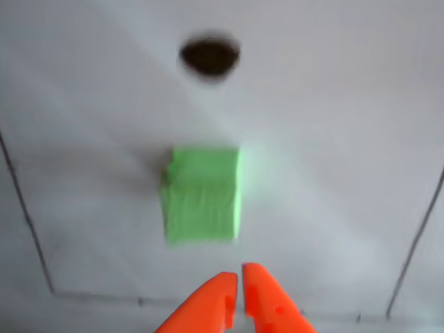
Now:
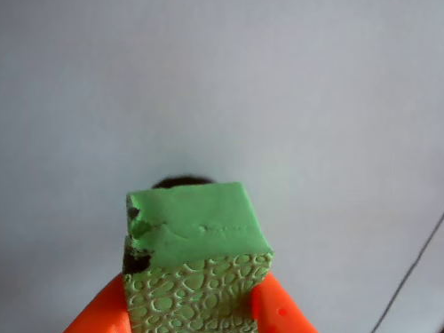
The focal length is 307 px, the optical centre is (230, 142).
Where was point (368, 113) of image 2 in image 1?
out of view
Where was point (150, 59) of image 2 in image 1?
out of view
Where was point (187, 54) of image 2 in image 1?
out of view
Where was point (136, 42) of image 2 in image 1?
out of view
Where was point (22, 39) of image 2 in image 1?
out of view
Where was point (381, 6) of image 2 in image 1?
out of view
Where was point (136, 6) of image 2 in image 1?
out of view
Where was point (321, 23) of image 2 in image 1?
out of view
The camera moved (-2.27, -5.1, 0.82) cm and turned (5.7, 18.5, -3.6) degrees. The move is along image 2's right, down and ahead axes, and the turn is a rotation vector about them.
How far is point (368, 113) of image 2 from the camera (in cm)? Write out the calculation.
Match in image 1: out of view, so can't triangulate
Depth by eye ≈ 10.5 cm
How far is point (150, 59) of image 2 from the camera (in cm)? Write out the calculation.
Match in image 1: out of view, so can't triangulate
Depth by eye ≈ 9.2 cm
